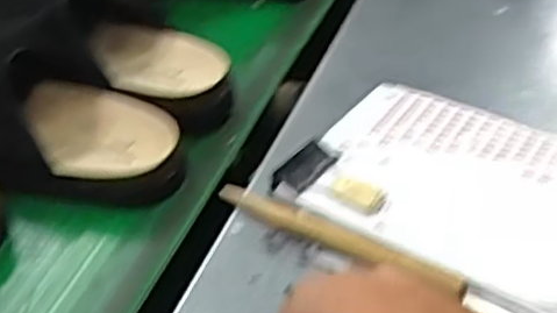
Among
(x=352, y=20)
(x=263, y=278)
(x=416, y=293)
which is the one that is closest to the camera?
(x=416, y=293)

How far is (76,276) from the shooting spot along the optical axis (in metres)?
0.516

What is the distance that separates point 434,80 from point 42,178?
35.0 centimetres

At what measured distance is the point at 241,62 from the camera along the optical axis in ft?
2.412

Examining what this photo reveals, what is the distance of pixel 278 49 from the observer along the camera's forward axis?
75.0 cm

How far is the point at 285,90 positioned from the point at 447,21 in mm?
174

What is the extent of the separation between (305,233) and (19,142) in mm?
220

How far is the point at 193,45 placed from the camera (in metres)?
0.642

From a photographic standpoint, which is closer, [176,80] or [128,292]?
[128,292]

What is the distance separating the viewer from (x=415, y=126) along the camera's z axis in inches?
22.67

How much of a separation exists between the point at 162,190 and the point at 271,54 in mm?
227

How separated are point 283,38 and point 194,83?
0.183 meters

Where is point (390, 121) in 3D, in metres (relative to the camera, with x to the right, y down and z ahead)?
(0.085, -0.027, 0.581)

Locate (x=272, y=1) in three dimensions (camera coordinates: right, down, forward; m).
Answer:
(-0.006, -0.159, 0.779)

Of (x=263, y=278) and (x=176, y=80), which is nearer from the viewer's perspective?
(x=263, y=278)

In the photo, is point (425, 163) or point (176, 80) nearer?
point (425, 163)

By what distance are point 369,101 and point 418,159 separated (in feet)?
0.223

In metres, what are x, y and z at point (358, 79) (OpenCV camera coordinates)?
(0.069, -0.066, 0.656)

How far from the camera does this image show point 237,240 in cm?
51.7

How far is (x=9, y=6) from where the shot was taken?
70.5cm

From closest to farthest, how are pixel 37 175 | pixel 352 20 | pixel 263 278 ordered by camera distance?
pixel 263 278, pixel 37 175, pixel 352 20

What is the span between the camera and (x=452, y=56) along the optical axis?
700mm

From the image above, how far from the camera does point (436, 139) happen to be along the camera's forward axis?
567 mm
